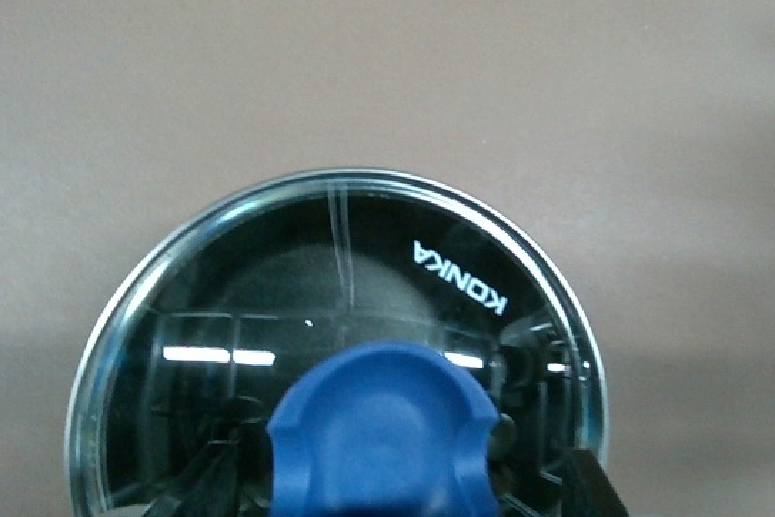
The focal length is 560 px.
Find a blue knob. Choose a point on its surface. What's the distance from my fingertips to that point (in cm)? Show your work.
Where the fingertips would meet: at (400, 479), depth ≈ 16.4 cm
Blue knob: at (384, 470), depth ≈ 13.3 cm
Ahead = object depth - fingertip depth = 13.3 - 16.4 = -3.1 cm
Right of the fingertips ≈ -0.2 cm
Down from the fingertips ≈ -1.4 cm
Total distance = sqrt(ahead^2 + right^2 + down^2) = sqrt((-3.1)^2 + (-0.2)^2 + (-1.4)^2) = 3.4 cm
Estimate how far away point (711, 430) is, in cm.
30.0
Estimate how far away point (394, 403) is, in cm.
13.5
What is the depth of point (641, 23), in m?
0.308
